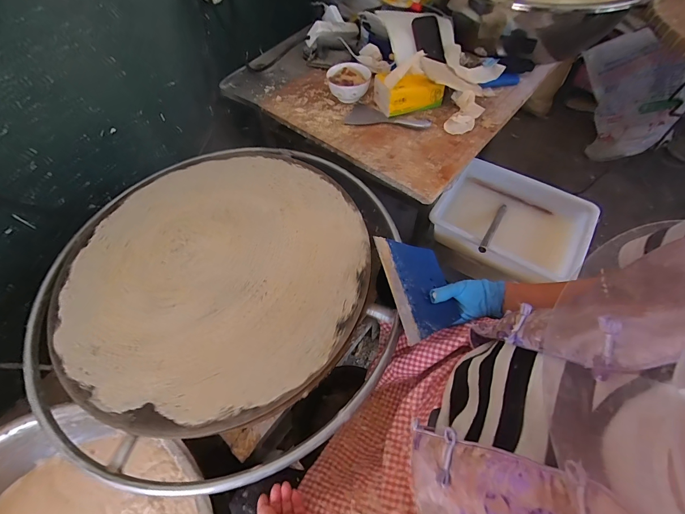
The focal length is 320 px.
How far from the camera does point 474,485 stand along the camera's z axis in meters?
0.219

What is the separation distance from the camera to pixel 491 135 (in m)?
0.771

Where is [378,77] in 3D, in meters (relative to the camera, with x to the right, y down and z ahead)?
(0.093, -0.463, 0.822)

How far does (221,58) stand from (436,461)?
1225 mm

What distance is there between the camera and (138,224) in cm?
65.5

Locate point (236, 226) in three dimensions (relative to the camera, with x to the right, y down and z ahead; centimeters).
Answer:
(-21.4, -6.1, 64.5)

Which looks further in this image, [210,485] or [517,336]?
[210,485]

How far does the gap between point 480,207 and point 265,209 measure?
62.3 cm

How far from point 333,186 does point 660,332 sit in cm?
57.5

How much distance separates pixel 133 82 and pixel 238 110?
1.211 feet

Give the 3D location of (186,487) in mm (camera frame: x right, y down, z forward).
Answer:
(-222, 327, 452)

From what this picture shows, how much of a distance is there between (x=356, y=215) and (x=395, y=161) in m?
0.199

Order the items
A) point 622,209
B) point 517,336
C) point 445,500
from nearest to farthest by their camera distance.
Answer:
point 445,500 → point 517,336 → point 622,209

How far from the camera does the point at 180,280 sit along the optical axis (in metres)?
0.586

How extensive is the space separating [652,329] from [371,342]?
0.909m

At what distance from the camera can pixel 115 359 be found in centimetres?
51.2

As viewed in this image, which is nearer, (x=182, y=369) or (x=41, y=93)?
(x=182, y=369)

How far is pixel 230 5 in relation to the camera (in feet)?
3.370

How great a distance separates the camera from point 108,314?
549 mm

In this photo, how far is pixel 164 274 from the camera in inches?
23.36

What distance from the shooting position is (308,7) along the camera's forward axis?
1023 mm

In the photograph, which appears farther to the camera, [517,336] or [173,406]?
[173,406]

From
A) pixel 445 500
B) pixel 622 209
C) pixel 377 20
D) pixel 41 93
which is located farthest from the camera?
pixel 622 209
